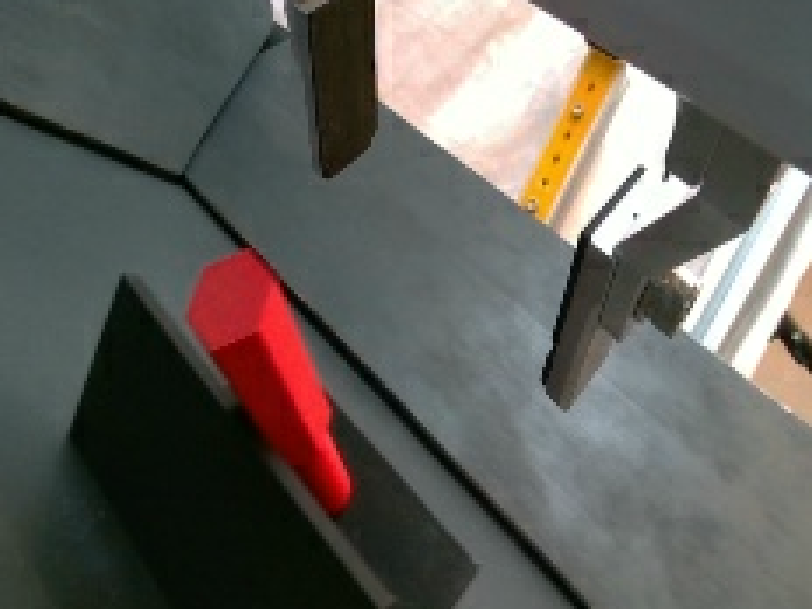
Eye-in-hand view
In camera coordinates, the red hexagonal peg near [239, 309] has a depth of 12.9 centimeters.
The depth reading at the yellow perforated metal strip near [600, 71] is 51.5 centimeters.
